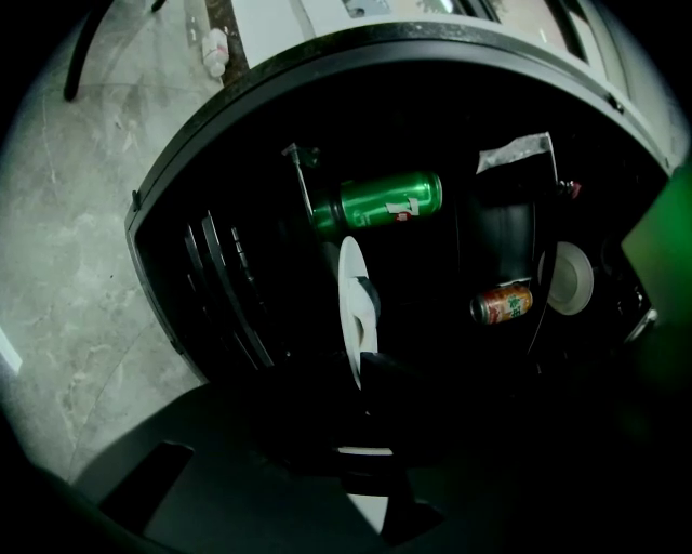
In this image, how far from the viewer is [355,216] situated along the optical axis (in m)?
0.176

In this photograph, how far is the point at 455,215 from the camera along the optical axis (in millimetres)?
273

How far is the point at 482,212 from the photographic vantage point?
255 mm

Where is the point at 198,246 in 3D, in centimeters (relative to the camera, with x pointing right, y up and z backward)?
(-16.7, 3.4, -14.1)

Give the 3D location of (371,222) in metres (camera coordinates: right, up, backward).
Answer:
(0.024, 0.062, -0.179)

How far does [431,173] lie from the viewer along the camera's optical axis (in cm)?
14.8

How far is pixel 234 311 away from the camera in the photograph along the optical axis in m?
0.155

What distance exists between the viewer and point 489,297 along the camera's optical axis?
23.4cm

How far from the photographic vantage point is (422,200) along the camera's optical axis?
0.157m

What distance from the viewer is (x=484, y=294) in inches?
9.49

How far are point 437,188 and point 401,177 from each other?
1.58 inches

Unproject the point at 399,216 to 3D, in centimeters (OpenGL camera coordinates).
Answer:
(5.5, 6.7, -17.2)

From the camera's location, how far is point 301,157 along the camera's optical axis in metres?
0.096
